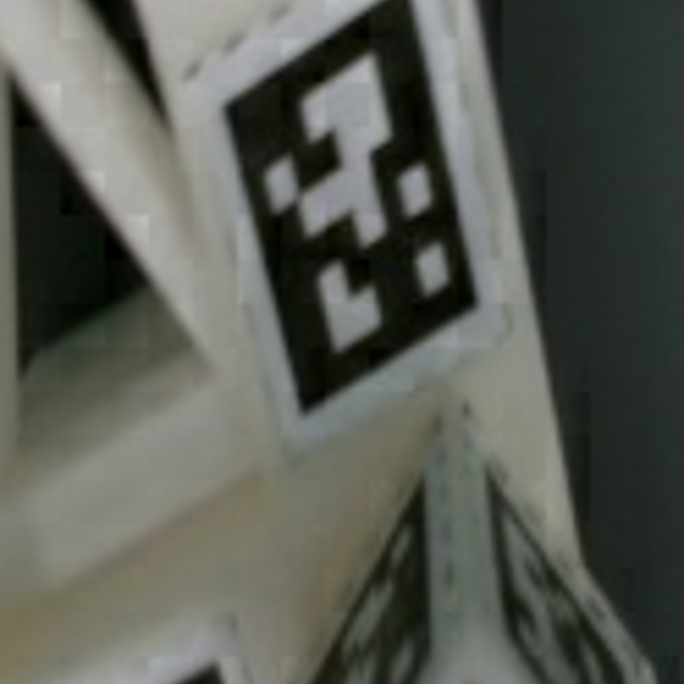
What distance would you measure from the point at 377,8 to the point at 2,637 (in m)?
0.061

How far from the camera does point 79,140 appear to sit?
9.4cm

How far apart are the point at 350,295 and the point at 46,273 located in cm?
12.3

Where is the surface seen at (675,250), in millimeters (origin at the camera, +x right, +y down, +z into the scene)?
(74, -11, 188)

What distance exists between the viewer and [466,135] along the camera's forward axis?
8.5 cm

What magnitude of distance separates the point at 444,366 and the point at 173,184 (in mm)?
31

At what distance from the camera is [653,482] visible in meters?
0.198

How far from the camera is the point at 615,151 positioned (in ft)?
0.604

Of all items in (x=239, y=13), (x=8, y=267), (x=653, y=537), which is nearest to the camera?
(x=239, y=13)

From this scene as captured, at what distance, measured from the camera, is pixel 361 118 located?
0.086 meters

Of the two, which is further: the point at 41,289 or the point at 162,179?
the point at 41,289

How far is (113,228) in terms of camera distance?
0.192m

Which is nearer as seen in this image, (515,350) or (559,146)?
(515,350)

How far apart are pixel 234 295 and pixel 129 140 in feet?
0.049

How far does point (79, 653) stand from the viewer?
0.332 feet

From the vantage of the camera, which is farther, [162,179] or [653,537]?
[653,537]

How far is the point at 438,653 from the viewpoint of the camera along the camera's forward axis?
0.067 metres

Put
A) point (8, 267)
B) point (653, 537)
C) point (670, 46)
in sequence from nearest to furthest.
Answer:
1. point (8, 267)
2. point (670, 46)
3. point (653, 537)

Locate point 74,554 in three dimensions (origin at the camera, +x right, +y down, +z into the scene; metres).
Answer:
(-0.031, 0.014, 0.104)

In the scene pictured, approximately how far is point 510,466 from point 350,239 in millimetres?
22

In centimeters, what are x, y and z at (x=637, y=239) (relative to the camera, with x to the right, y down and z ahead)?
(6.5, -1.3, 18.8)

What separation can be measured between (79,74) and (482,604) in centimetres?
5.4

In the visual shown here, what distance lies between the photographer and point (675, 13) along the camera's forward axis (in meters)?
0.178
